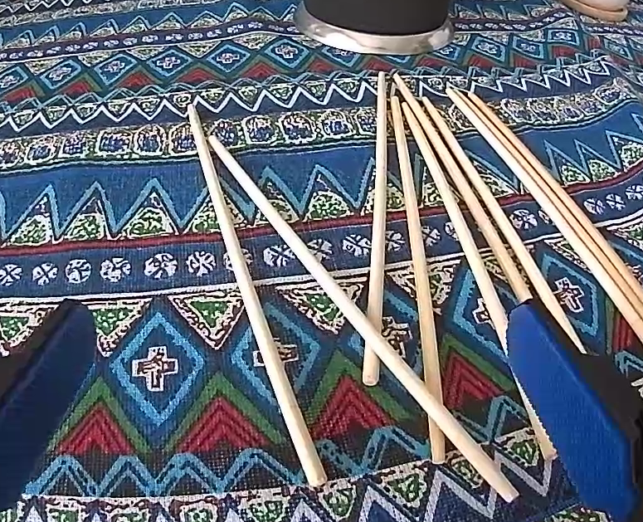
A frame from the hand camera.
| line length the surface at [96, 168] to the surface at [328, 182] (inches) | 4.1 |
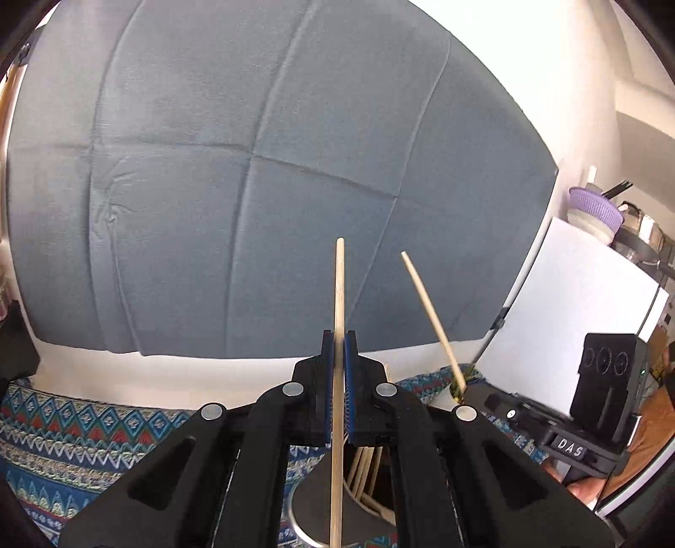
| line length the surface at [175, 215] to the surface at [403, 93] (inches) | 12.7 |
